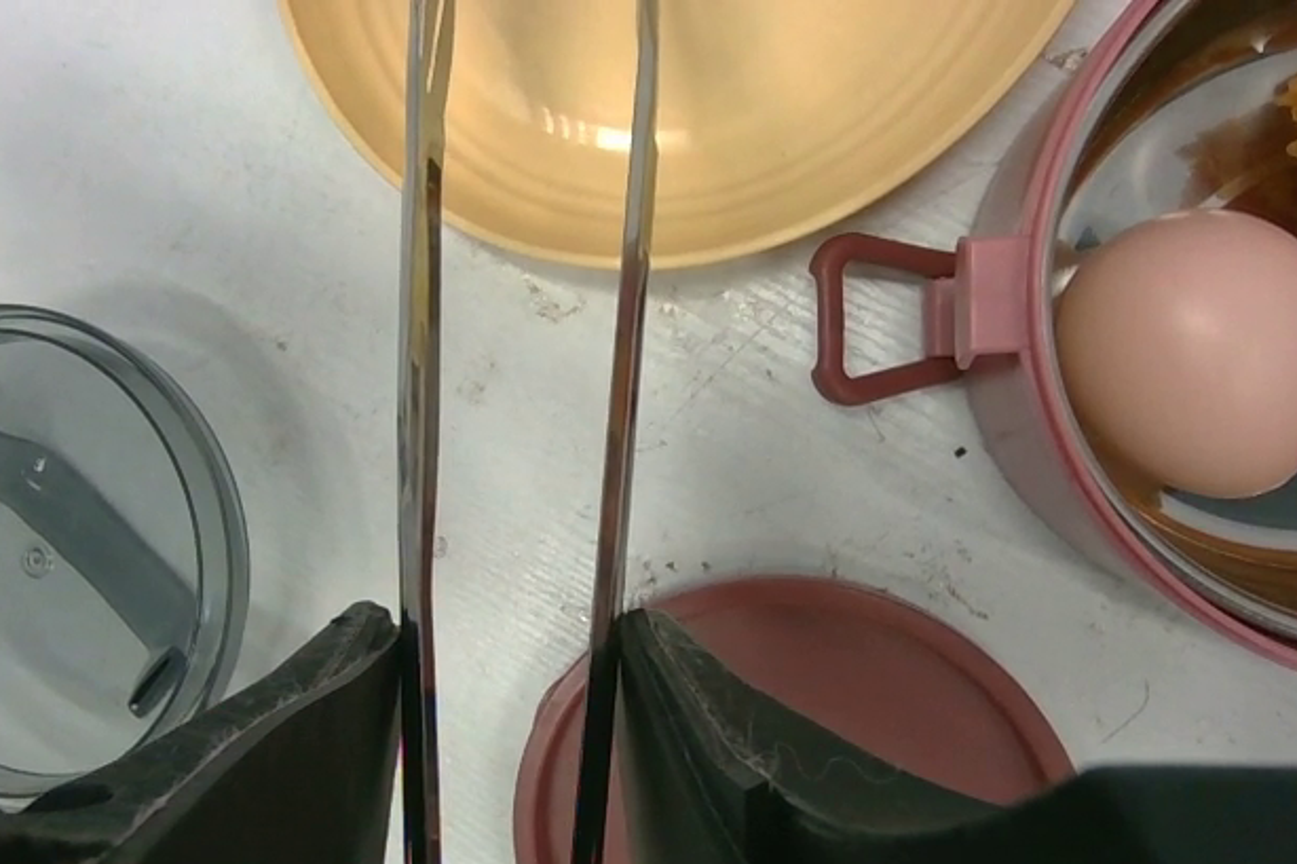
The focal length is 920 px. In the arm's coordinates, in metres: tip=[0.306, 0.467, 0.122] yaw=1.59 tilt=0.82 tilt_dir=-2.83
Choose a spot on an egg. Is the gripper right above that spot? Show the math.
Egg: at (1198, 317)
Going straight down, the gripper lands at: (625, 535)
Gap right in the picture ≈ 0.117 m
Gap up in the picture ≈ 0.051 m
Picture right, in the arm's axes = (cos(yaw), sin(yaw)) = (cos(1.59), sin(1.59)) = (-0.019, 1.000)
Picture up, in the arm's axes = (-sin(yaw), cos(yaw)) = (-1.000, -0.019)
Move = gap right * picture right + gap up * picture up = 0.117 * (-0.019, 1.000) + 0.051 * (-1.000, -0.019) = (-0.053, 0.116) m
Target = tip + move = (0.306, 0.467) + (-0.053, 0.116) = (0.253, 0.583) m
Distance to move = sqrt((-0.053)^2 + 0.116^2) = 0.128 m
Lined up (within 0.02 m)? 0.128 >= 0.02, so no
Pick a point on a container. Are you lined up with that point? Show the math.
Container: at (28, 571)
Going straight down, the gripper lands at: (625, 535)
Gap right in the picture ≈ -0.201 m
Gap up in the picture ≈ -0.020 m
Picture right, in the arm's axes = (cos(yaw), sin(yaw)) = (cos(1.59), sin(1.59)) = (-0.019, 1.000)
Picture up, in the arm's axes = (-sin(yaw), cos(yaw)) = (-1.000, -0.019)
Move = gap right * picture right + gap up * picture up = -0.201 * (-0.019, 1.000) + (-0.020) * (-1.000, -0.019) = (0.024, -0.201) m
Target = tip + move = (0.306, 0.467) + (0.024, -0.201) = (0.330, 0.266) m
Distance to move = sqrt(0.024^2 + (-0.201)^2) = 0.202 m
Lined up (within 0.02 m)? 0.202 >= 0.02, so no
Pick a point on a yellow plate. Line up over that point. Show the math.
Yellow plate: at (818, 89)
Going straight down, the gripper lands at: (625, 535)
Gap right in the picture ≈ 0.047 m
Gap up in the picture ≈ 0.110 m
Picture right, in the arm's axes = (cos(yaw), sin(yaw)) = (cos(1.59), sin(1.59)) = (-0.019, 1.000)
Picture up, in the arm's axes = (-sin(yaw), cos(yaw)) = (-1.000, -0.019)
Move = gap right * picture right + gap up * picture up = 0.047 * (-0.019, 1.000) + 0.110 * (-1.000, -0.019) = (-0.111, 0.045) m
Target = tip + move = (0.306, 0.467) + (-0.111, 0.045) = (0.195, 0.512) m
Distance to move = sqrt((-0.111)^2 + 0.045^2) = 0.120 m
Lined up to begin with (within 0.02 m)? 0.120 >= 0.02, so no
